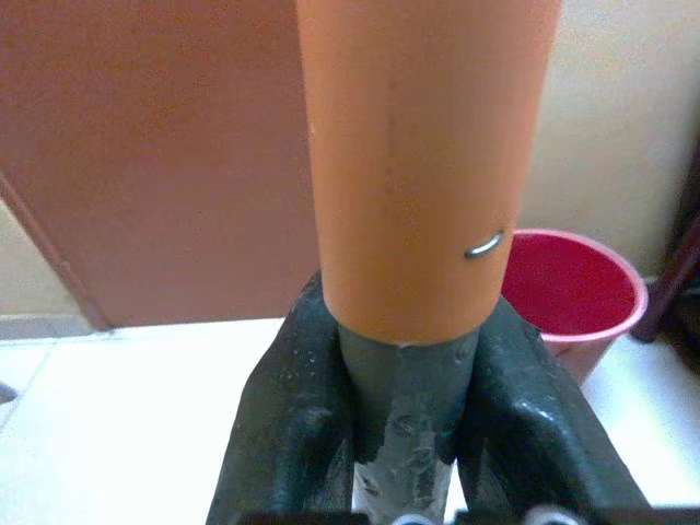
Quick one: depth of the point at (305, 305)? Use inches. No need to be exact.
3 inches.

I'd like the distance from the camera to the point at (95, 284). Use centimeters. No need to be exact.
100 centimeters.

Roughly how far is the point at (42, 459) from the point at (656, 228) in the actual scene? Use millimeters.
1316 millimeters.

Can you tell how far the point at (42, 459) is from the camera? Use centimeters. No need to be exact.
85 centimeters.

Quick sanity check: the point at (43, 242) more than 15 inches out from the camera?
Yes.

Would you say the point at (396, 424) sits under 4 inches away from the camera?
Yes.

